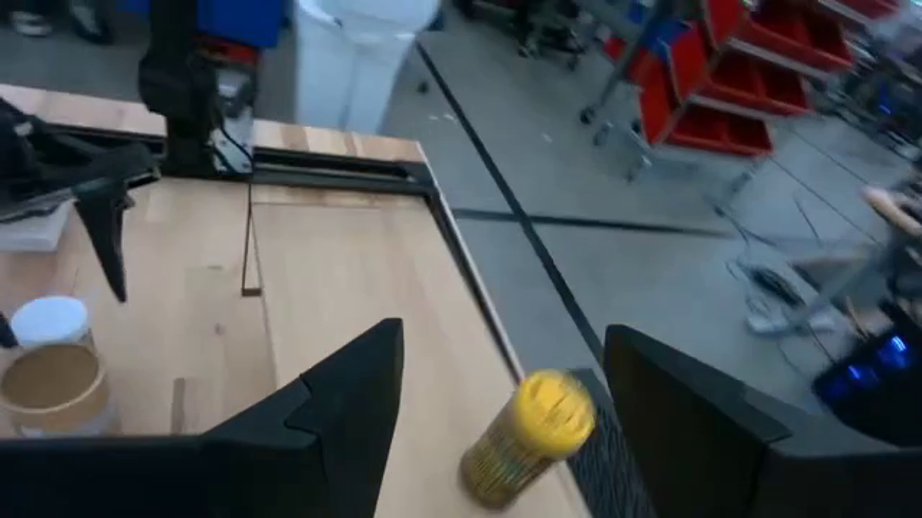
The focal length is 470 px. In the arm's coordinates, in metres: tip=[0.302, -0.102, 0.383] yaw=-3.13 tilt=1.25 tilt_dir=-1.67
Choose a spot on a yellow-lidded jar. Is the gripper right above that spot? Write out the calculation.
Yellow-lidded jar: at (539, 430)
Where the gripper would land: below the image
Error right in the image ≈ 0.081 m
Error up in the image ≈ 0.071 m
Image right, in the arm's axes = (cos(yaw), sin(yaw)) = (cos(-3.13), sin(-3.13)) = (-1.000, -0.012)
Image up, in the arm's axes = (-sin(yaw), cos(yaw)) = (0.012, -1.000)
Move = error right * image right + error up * image up = 0.081 * (-1.000, -0.012) + 0.071 * (0.012, -1.000) = (-0.080, -0.072) m
New position = tip + move = (0.302, -0.102) + (-0.080, -0.072) = (0.222, -0.174) m
Distance to move = sqrt((-0.080)^2 + (-0.072)^2) = 0.108 m
Lined up (within 0.02 m)? 0.108 >= 0.02, so no
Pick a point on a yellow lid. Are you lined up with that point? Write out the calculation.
Yellow lid: at (552, 402)
Where the gripper would land: below the image
Error right in the image ≈ 0.090 m
Error up in the image ≈ 0.090 m
Image right, in the arm's axes = (cos(yaw), sin(yaw)) = (cos(-3.13), sin(-3.13)) = (-1.000, -0.012)
Image up, in the arm's axes = (-sin(yaw), cos(yaw)) = (0.012, -1.000)
Move = error right * image right + error up * image up = 0.090 * (-1.000, -0.012) + 0.090 * (0.012, -1.000) = (-0.089, -0.091) m
New position = tip + move = (0.302, -0.102) + (-0.089, -0.091) = (0.213, -0.193) m
Distance to move = sqrt((-0.089)^2 + (-0.091)^2) = 0.127 m
Lined up (within 0.02 m)? 0.127 >= 0.02, so no
